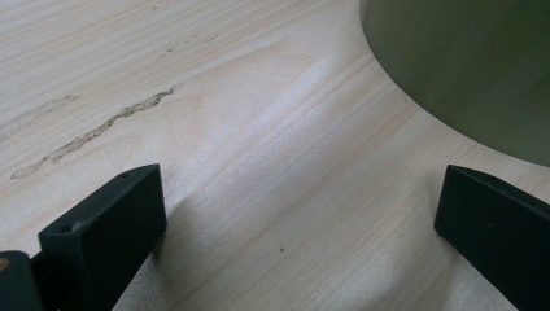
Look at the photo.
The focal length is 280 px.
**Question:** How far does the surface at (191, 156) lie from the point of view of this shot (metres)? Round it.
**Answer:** 0.11 m

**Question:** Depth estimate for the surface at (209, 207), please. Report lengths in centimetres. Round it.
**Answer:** 10 cm

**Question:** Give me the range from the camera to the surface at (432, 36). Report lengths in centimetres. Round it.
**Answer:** 9 cm

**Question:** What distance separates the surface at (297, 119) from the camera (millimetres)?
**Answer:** 115 mm

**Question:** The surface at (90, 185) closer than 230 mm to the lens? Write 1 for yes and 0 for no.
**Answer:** 1

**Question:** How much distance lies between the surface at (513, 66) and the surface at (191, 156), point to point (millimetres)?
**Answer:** 103 mm

